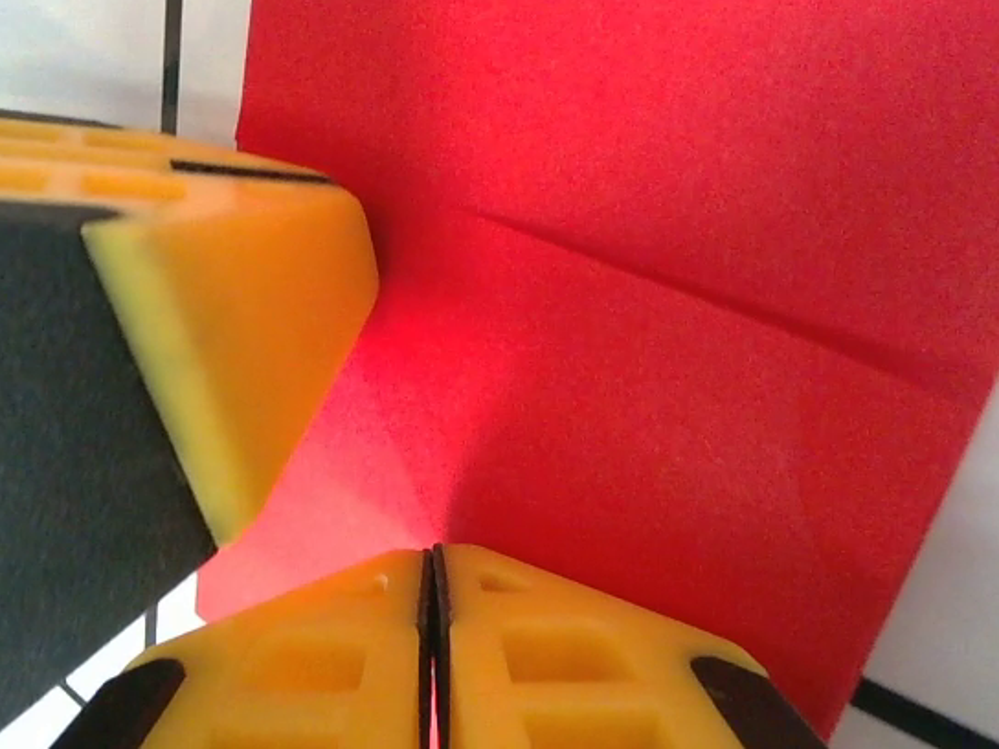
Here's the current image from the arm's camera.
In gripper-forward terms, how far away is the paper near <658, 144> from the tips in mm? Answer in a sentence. For the fingertips to be even with the paper near <658, 144>, the arm must advance 6 mm.
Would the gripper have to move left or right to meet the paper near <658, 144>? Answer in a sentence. In this image, the paper near <658, 144> sits on the gripper's right.
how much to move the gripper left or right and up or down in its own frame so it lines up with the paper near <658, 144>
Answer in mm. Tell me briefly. You'd move 23 mm right and 55 mm up.
